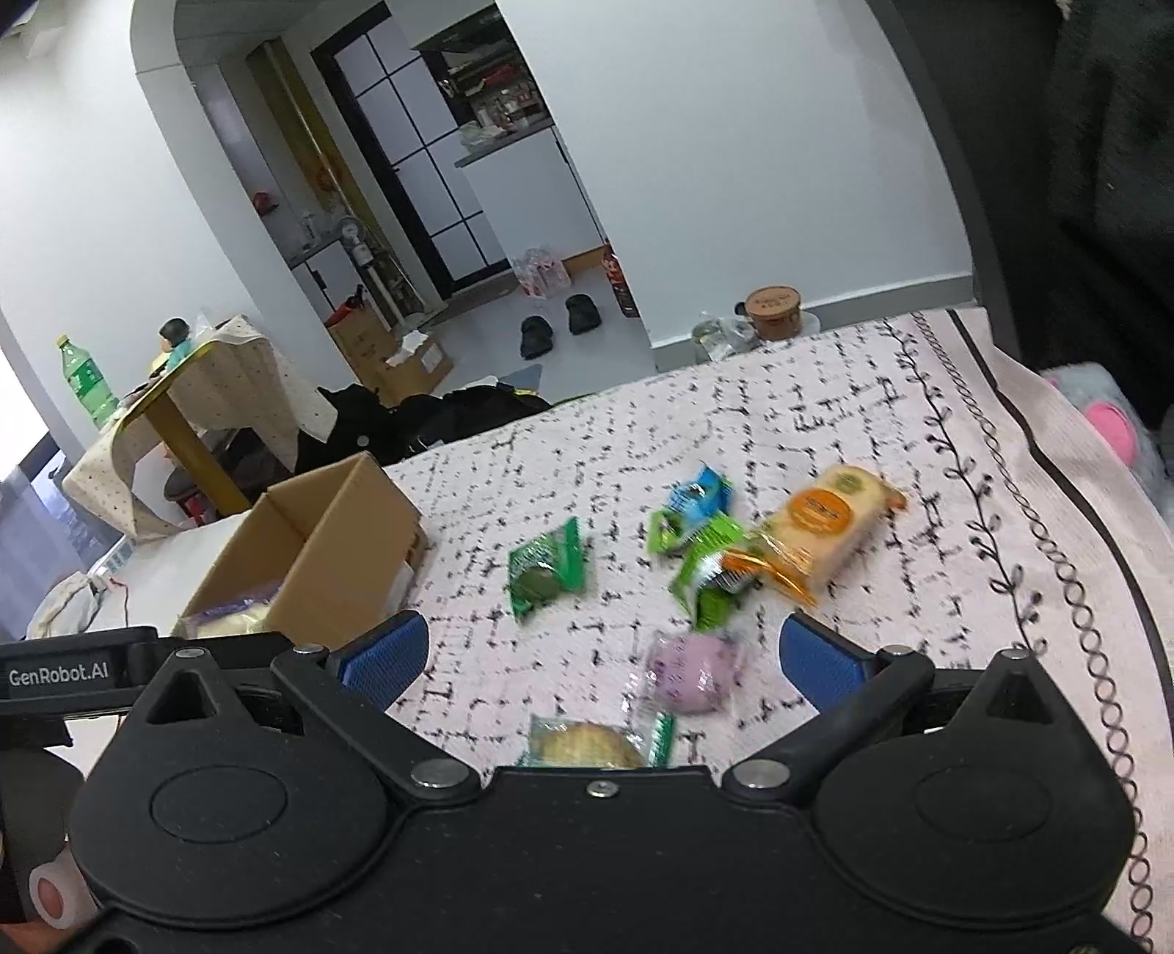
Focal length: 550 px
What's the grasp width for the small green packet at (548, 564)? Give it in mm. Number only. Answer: 51
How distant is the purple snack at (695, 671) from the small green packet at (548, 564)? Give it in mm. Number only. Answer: 120
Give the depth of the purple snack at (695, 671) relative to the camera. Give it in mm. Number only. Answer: 243
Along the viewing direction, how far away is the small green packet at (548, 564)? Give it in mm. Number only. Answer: 328
